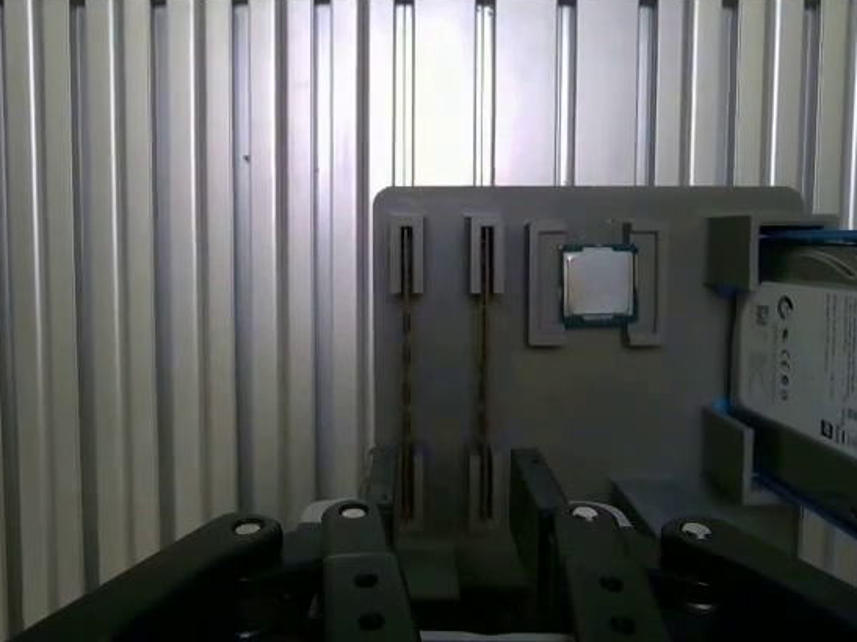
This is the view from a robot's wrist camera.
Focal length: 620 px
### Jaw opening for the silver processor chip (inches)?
1.3

